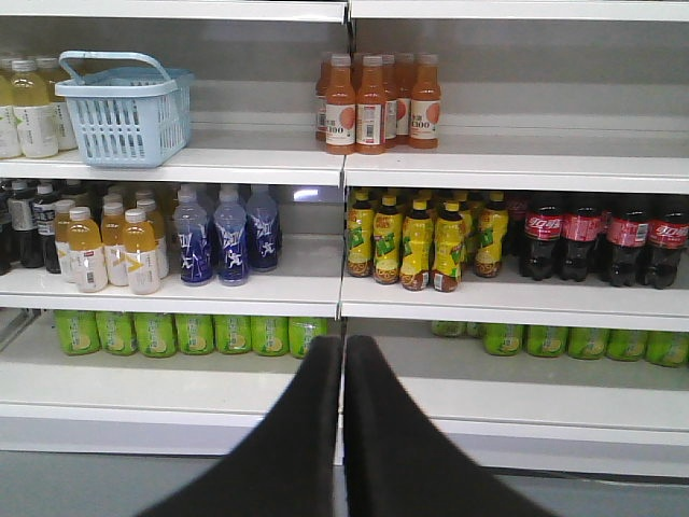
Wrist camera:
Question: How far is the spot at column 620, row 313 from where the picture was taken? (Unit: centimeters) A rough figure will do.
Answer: 112 cm

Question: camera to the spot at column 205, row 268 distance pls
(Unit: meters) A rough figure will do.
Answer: 1.21 m

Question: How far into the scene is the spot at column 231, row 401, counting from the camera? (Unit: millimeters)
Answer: 1233 mm

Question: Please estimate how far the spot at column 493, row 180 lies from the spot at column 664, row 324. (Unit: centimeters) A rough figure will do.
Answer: 50 cm

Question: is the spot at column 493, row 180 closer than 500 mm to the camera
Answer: nope

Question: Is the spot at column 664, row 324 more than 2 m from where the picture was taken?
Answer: nope

